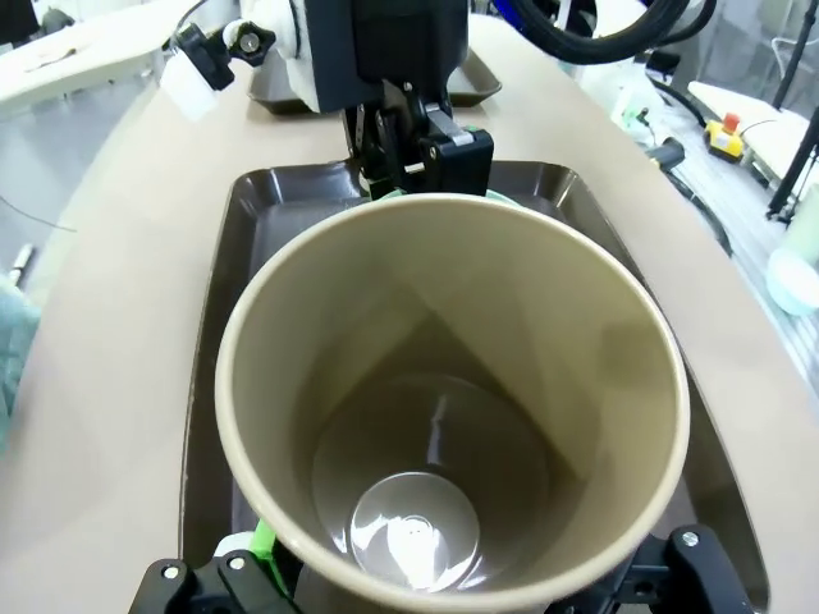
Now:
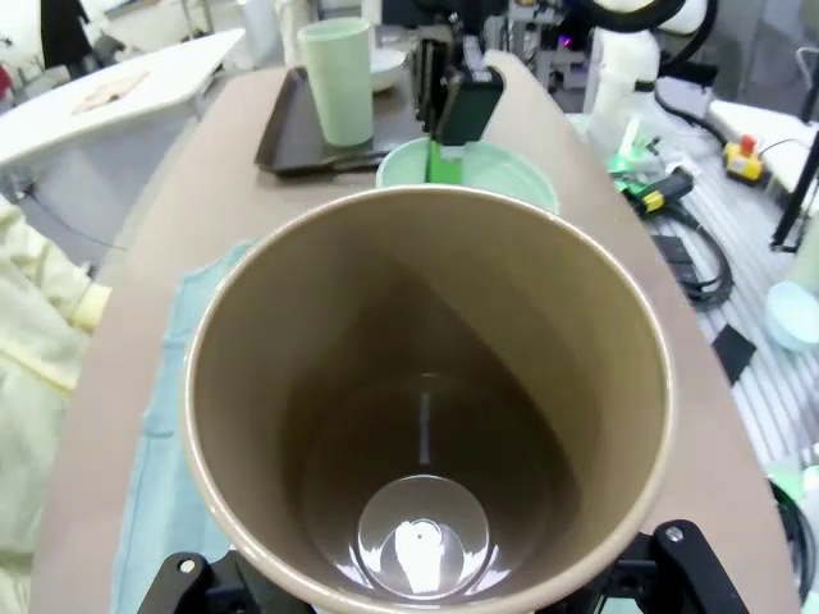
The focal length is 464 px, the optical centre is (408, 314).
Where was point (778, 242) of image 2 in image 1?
[774, 212]
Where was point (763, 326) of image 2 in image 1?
[765, 292]
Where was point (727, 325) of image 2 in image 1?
hidden
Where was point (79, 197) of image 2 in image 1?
[22, 175]
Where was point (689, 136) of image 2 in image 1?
[668, 113]
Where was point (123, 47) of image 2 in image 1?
[72, 22]
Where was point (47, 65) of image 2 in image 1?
out of view
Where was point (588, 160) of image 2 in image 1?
[601, 116]
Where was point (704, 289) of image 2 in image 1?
hidden
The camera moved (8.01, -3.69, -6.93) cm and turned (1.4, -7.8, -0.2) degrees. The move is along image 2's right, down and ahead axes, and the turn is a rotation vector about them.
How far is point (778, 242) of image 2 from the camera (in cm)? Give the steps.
In image 1: (774, 212)
Lens distortion: too large to triangulate
Estimated depth ≈ 53.3 cm
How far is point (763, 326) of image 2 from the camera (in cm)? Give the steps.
In image 1: (765, 292)
Lens distortion: too large to triangulate
Estimated depth ≈ 54.2 cm
